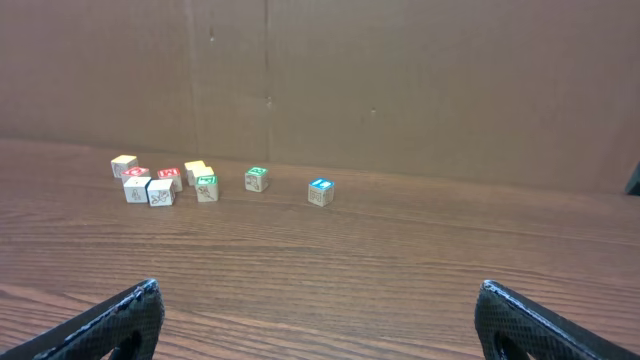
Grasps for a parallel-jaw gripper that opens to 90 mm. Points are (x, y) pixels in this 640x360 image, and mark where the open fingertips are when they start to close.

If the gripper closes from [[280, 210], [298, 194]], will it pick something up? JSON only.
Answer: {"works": false, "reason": "misses"}

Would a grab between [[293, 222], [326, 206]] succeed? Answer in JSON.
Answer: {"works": false, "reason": "finger_hits_object"}

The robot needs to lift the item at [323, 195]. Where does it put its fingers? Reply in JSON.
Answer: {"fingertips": [[297, 203], [345, 195]]}

